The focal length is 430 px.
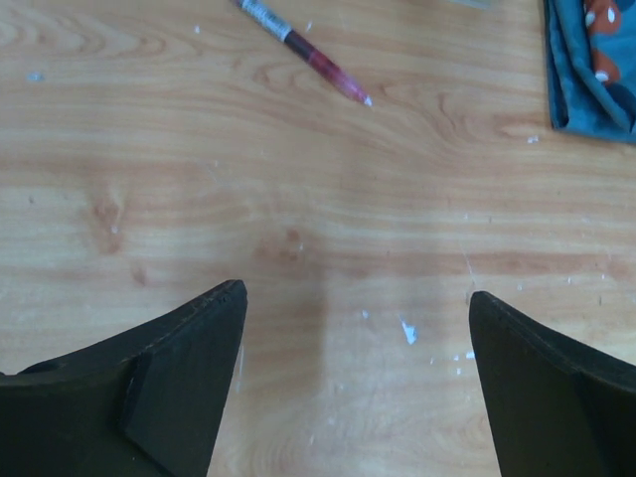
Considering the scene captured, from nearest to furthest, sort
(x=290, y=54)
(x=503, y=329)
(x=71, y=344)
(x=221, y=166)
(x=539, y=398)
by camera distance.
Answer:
1. (x=539, y=398)
2. (x=503, y=329)
3. (x=71, y=344)
4. (x=221, y=166)
5. (x=290, y=54)

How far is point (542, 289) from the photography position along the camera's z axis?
26.2 cm

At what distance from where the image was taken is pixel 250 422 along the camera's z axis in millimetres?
214

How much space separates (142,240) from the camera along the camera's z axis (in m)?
0.219

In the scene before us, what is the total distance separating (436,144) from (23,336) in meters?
0.238

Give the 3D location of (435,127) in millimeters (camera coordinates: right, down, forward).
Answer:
(75, -70, 266)

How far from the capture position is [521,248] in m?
0.264

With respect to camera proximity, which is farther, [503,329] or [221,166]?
[221,166]

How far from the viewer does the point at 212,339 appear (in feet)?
0.392

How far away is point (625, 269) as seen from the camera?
27.9 centimetres

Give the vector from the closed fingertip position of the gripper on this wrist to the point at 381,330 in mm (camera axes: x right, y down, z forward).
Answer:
(22, 31, 87)

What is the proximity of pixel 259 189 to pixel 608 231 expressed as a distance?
0.786 feet

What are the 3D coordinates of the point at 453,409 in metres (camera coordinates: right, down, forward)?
(0.077, 0.097, 0.236)

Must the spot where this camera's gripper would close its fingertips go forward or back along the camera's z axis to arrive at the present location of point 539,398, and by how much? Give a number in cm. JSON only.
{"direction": "back", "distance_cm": 6.3}

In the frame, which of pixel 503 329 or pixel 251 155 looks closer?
pixel 503 329

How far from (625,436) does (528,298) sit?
0.220 m

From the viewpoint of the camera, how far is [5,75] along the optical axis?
22.1 cm

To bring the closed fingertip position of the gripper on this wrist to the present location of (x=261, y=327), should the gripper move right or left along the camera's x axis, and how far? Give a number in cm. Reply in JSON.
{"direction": "left", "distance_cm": 4.2}

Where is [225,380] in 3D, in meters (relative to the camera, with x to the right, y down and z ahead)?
(-0.028, 0.043, 0.132)

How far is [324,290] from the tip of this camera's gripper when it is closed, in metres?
0.086

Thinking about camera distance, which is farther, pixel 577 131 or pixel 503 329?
pixel 577 131

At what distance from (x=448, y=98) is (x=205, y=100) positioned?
15.0 centimetres

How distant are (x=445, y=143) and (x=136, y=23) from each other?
0.188 meters

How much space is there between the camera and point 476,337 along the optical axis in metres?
0.132

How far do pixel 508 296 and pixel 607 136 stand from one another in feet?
0.451

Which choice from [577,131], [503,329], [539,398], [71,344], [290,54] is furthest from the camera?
[577,131]

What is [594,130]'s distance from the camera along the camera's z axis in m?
0.274
